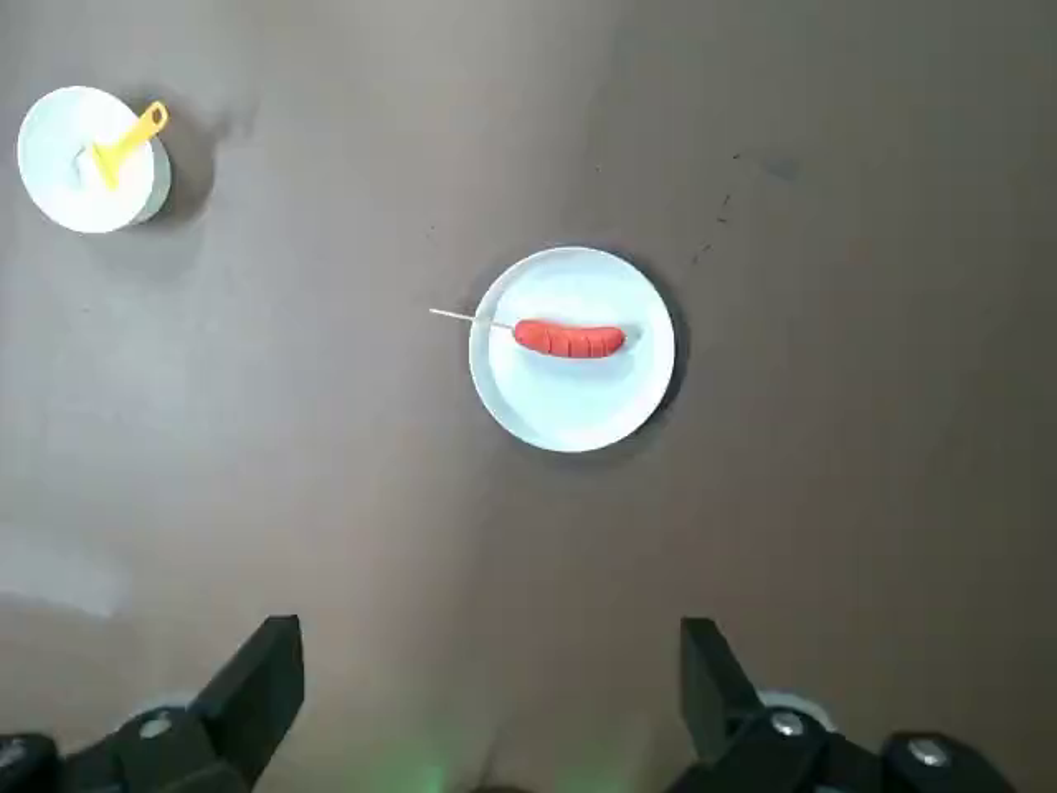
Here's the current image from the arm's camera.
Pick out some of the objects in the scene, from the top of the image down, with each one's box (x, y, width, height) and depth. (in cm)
1. white bowl: [17, 86, 155, 147]; 55.3 cm
2. yellow brush: [88, 101, 80, 89]; 55.7 cm
3. white plate: [469, 248, 206, 205]; 59.7 cm
4. red sausage on stick: [429, 309, 197, 50]; 55.9 cm

